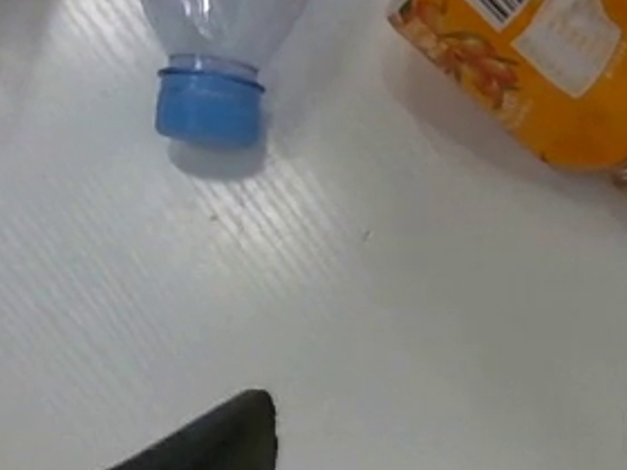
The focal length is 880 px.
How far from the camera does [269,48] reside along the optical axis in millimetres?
296

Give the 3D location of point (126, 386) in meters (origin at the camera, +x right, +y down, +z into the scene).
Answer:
(-0.059, 0.050, 0.298)

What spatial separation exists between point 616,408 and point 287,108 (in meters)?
0.156

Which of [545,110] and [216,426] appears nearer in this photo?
[216,426]

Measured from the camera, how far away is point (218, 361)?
0.983 feet

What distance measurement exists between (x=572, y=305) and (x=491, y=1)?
0.114 metres

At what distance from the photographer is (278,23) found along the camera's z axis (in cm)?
29.6

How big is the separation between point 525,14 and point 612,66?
0.032 m

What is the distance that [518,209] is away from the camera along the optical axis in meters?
0.309

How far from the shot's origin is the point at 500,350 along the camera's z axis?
11.81 inches

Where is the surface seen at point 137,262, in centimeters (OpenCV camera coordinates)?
(-5.6, 1.0, 30.5)

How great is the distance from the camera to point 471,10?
9.87 inches

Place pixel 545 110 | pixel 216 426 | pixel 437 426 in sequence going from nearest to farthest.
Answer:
pixel 216 426 < pixel 545 110 < pixel 437 426

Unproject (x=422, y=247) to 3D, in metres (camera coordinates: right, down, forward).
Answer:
(0.038, 0.004, 0.306)

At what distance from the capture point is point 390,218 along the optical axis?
0.308 metres

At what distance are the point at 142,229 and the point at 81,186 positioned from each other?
24mm

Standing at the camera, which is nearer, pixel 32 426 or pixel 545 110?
pixel 545 110

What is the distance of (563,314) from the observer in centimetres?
30.2

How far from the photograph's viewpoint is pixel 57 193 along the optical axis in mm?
309

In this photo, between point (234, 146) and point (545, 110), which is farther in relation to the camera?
point (234, 146)

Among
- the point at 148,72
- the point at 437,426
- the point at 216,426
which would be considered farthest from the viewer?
the point at 148,72

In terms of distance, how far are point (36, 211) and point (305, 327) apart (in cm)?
9.4

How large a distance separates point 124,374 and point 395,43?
14.6 cm
